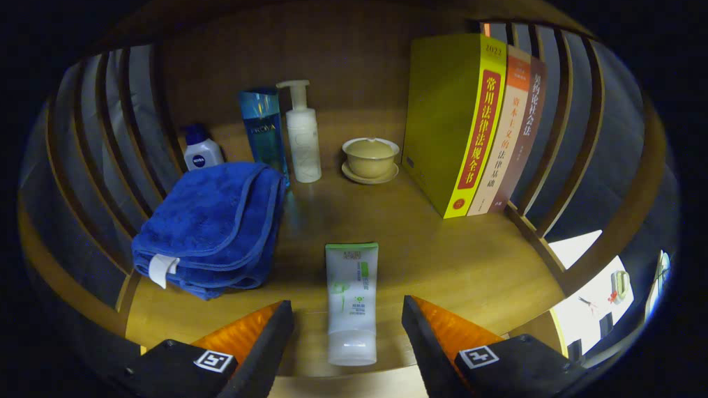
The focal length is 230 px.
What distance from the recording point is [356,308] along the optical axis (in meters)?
0.163

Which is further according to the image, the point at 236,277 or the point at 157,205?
the point at 157,205

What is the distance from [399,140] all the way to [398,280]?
0.275 meters

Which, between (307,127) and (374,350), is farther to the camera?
(307,127)

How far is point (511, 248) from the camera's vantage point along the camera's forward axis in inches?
9.15

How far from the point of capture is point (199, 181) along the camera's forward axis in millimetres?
225

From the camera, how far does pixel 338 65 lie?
11.14 inches

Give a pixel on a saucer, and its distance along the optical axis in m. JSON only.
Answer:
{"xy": [371, 181], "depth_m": 0.340}

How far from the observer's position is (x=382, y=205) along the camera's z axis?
0.310m

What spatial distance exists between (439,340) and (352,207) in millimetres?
238

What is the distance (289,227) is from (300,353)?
6.73 inches

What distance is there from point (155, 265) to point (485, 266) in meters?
0.351

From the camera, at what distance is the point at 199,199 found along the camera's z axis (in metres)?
0.202

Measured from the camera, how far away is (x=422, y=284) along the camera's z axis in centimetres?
20.1

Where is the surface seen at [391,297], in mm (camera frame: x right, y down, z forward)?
(35, 103, 189)

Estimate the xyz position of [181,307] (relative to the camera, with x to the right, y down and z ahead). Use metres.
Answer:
(-0.181, 0.125, 0.160)

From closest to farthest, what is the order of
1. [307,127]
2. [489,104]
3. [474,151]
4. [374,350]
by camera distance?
[374,350] → [489,104] → [474,151] → [307,127]

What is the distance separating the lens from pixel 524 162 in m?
0.243
